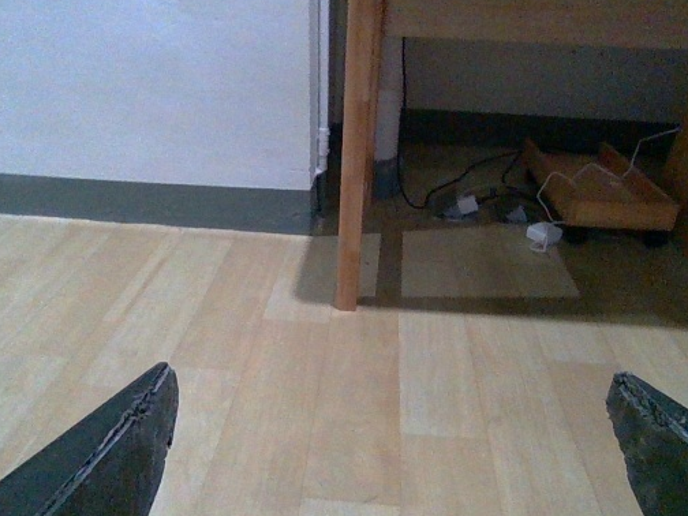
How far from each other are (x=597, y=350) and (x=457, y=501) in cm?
42.4

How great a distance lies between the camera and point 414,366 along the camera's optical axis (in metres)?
0.879

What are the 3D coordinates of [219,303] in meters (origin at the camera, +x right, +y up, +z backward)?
(-0.231, -0.085, -1.005)

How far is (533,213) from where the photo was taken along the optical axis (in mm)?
1386

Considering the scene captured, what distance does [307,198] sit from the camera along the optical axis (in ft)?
3.969

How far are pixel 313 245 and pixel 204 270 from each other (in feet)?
0.807

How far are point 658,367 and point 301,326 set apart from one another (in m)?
0.604

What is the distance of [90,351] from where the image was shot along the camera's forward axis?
88.3 centimetres

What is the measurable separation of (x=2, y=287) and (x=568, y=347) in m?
1.044

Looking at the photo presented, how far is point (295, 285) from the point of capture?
1.063 metres

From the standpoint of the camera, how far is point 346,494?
666 millimetres

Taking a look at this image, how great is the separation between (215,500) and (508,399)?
1.468ft

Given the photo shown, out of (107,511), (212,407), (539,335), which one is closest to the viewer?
(107,511)

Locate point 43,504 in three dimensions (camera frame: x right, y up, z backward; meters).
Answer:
(-0.037, -0.030, -0.065)

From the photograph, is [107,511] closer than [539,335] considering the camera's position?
Yes

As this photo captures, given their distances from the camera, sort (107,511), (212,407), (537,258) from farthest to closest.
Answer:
(537,258) > (212,407) > (107,511)

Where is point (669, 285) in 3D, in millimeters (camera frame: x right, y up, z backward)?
(674, -58, -1119)

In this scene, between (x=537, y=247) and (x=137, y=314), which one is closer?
(x=137, y=314)

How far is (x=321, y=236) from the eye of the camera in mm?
1236

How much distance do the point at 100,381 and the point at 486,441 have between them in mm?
582

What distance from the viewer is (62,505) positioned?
0.066 metres

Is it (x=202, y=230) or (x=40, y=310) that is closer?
(x=40, y=310)

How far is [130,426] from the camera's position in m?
0.081
